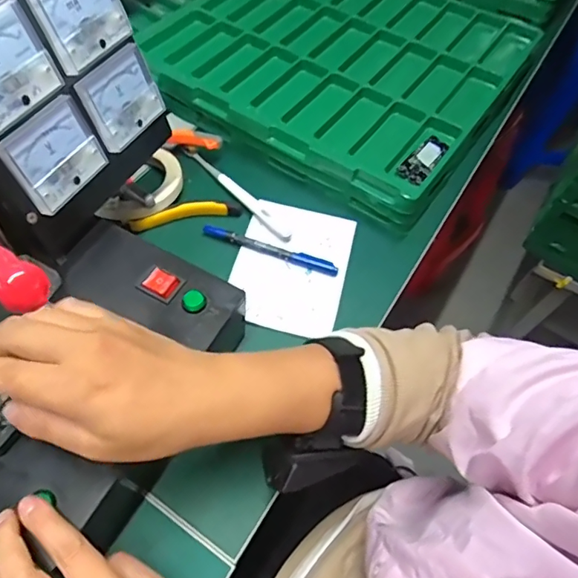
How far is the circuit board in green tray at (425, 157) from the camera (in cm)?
49.7
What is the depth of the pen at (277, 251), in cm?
46.8
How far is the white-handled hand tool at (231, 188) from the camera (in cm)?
50.7
